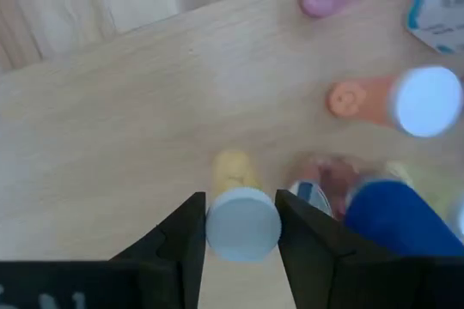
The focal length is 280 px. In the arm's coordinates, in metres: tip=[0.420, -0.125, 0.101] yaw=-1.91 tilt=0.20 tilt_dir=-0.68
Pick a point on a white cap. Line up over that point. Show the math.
White cap: pixel (243, 225)
Where the gripper would land: (239, 202)
Offset right in the picture ~ -0.002 m
Offset up in the picture ~ -0.001 m
Picture right, in the arm's axes = (cos(yaw), sin(yaw)) = (cos(-1.91), sin(-1.91)) = (-0.333, -0.943)
Picture up, in the arm's axes = (-sin(yaw), cos(yaw)) = (0.943, -0.333)
Move = offset right * picture right + offset up * picture up = -0.002 * (-0.333, -0.943) + (-0.001) * (0.943, -0.333) = (0.000, 0.002) m
Target = tip + move = (0.420, -0.125) + (0.000, 0.002) = (0.420, -0.123) m
Length of the move = sqrt(0.000**2 + 0.002**2) = 0.002 m
Lined up before moving (within 0.02 m)? 0.002 < 0.02, so yes
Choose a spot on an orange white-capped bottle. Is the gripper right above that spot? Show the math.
Orange white-capped bottle: pixel (398, 98)
Where the gripper would land: (239, 202)
Offset right in the picture ~ 0.059 m
Offset up in the picture ~ 0.040 m
Picture right, in the arm's axes = (cos(yaw), sin(yaw)) = (cos(-1.91), sin(-1.91)) = (-0.333, -0.943)
Picture up, in the arm's axes = (-sin(yaw), cos(yaw)) = (0.943, -0.333)
Move = offset right * picture right + offset up * picture up = 0.059 * (-0.333, -0.943) + 0.040 * (0.943, -0.333) = (0.018, -0.069) m
Target = tip + move = (0.420, -0.125) + (0.018, -0.069) = (0.438, -0.194) m
Length of the move = sqrt(0.018**2 + (-0.069)**2) = 0.071 m
Lined up (within 0.02 m)? 0.071 >= 0.02, so no
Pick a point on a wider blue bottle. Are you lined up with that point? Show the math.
Wider blue bottle: pixel (387, 214)
Where the gripper would land: (239, 202)
Offset right in the picture ~ 0.053 m
Offset up in the picture ~ -0.002 m
Picture right, in the arm's axes = (cos(yaw), sin(yaw)) = (cos(-1.91), sin(-1.91)) = (-0.333, -0.943)
Picture up, in the arm's axes = (-sin(yaw), cos(yaw)) = (0.943, -0.333)
Move = offset right * picture right + offset up * picture up = 0.053 * (-0.333, -0.943) + (-0.002) * (0.943, -0.333) = (-0.020, -0.049) m
Target = tip + move = (0.420, -0.125) + (-0.020, -0.049) = (0.400, -0.174) m
Length of the move = sqrt((-0.020)**2 + (-0.049)**2) = 0.053 m
Lined up (within 0.02 m)? 0.053 >= 0.02, so no
